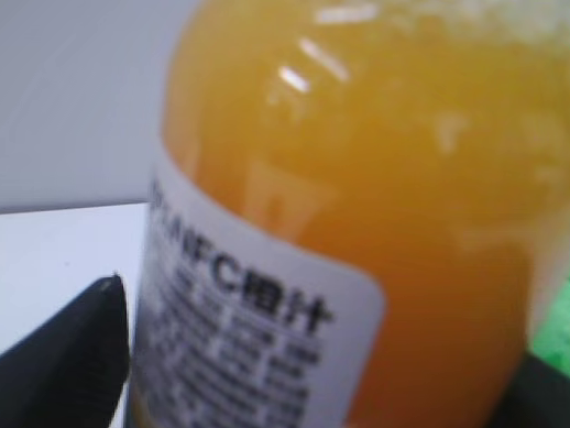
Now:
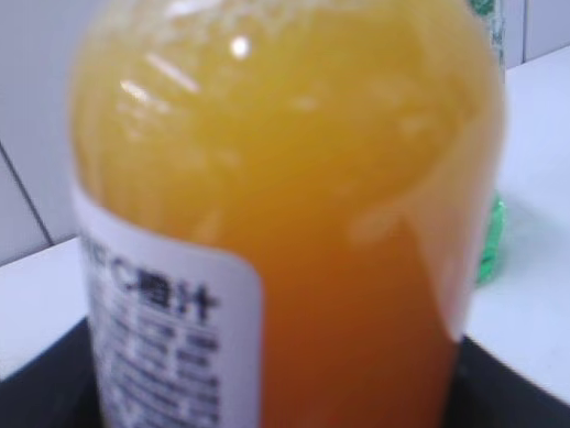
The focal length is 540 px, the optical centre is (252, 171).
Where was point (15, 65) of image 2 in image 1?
out of view
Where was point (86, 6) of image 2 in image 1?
out of view
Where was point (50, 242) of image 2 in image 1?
out of view
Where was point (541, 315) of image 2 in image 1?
out of view
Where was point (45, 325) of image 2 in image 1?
out of view
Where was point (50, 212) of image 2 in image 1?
out of view
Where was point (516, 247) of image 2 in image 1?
out of view
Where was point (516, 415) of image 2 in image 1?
on the gripper
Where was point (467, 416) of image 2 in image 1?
on the gripper
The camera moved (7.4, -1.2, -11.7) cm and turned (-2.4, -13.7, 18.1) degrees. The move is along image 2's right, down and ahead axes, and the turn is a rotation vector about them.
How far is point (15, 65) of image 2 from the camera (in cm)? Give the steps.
In image 1: out of view, so can't triangulate
Depth by eye ≈ 32.1 cm
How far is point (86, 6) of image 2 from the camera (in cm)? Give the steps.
In image 1: out of view, so can't triangulate
Depth by eye ≈ 32.1 cm
